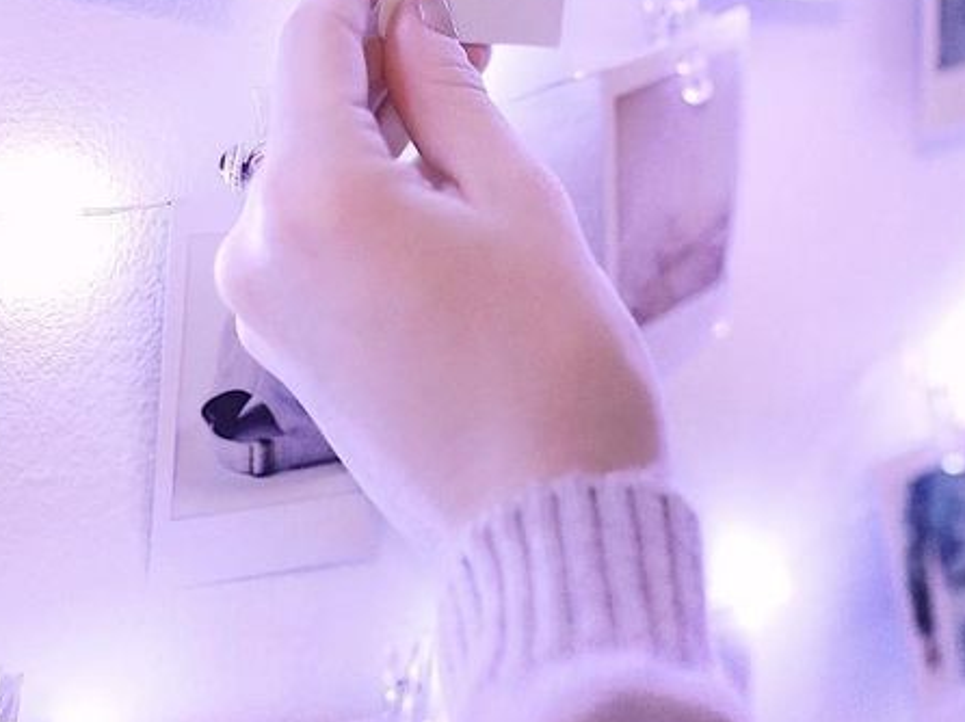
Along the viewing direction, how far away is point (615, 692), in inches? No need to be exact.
Around 25 in

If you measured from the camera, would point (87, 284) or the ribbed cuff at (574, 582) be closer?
The ribbed cuff at (574, 582)

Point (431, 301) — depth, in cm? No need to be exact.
Around 69 cm

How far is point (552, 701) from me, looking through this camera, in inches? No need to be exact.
Around 25 in

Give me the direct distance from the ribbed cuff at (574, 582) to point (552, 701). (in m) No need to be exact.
Around 0.03 m

